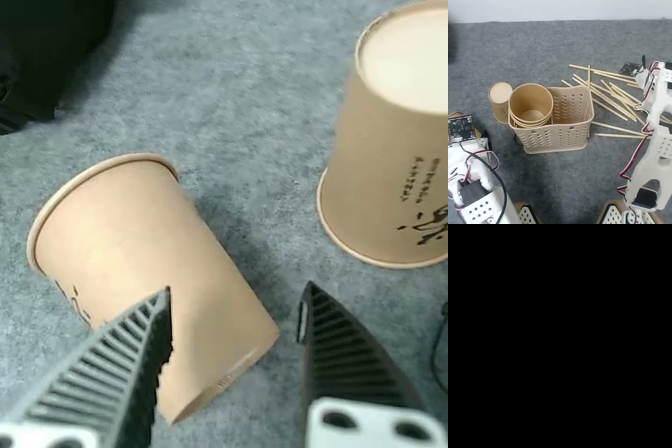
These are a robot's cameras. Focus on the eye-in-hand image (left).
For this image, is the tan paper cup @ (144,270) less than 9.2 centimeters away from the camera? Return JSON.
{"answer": false}
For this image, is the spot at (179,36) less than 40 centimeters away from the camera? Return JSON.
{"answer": true}
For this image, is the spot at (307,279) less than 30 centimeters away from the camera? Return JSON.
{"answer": true}
